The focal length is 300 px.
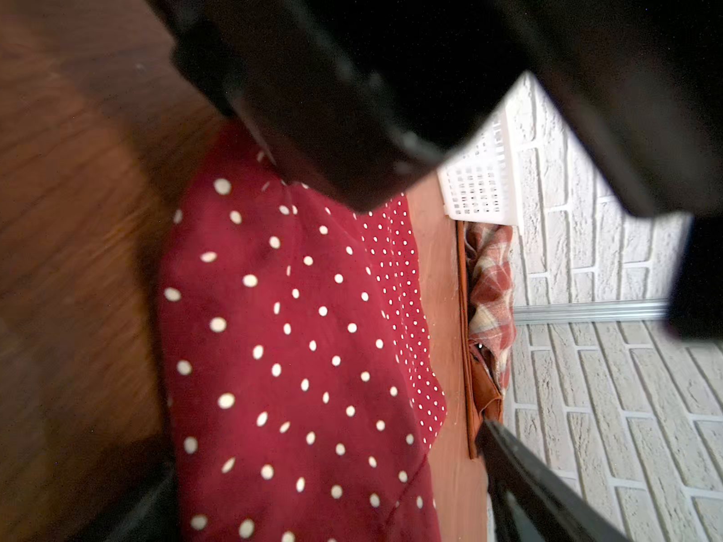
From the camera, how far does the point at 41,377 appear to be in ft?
0.215

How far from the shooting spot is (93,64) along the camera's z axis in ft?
0.259

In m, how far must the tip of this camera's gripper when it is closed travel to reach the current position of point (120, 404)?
0.066

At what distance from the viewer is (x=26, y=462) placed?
2.47 inches

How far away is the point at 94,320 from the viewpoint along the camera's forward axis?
0.075 meters

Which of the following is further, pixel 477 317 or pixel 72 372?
pixel 477 317

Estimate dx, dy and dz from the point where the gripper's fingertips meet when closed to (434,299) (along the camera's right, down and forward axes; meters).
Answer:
(0.089, -0.018, 0.273)

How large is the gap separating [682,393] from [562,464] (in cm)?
28.4

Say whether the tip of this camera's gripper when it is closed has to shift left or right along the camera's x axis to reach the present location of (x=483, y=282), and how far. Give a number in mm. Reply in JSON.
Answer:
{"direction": "right", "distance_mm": 210}

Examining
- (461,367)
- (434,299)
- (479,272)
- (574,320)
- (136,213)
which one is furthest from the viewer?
(574,320)

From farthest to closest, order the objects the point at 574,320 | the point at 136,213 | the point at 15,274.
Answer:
the point at 574,320 > the point at 136,213 > the point at 15,274

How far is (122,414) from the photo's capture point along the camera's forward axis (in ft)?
0.257

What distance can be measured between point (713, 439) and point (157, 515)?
2.681ft

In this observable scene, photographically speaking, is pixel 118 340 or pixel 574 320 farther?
pixel 574 320

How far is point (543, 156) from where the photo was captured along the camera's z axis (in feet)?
2.000

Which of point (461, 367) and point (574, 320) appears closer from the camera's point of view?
point (461, 367)

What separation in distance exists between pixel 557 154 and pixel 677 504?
1.848 ft

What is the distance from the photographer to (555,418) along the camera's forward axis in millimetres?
606

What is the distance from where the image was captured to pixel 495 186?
0.425m

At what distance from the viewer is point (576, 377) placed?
2.187 ft

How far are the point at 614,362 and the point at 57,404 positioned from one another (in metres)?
0.885

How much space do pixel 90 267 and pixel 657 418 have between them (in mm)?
826

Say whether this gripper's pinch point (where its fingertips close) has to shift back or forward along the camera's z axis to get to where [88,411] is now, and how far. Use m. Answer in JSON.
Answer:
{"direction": "back", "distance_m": 0.023}

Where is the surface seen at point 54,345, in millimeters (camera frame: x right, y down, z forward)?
(-70, 16, 68)

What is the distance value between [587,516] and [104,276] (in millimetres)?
121

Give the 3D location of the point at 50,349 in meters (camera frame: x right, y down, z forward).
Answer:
(-0.071, 0.017, 0.067)

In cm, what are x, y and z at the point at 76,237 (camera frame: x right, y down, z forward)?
(-7.0, -0.8, 7.3)
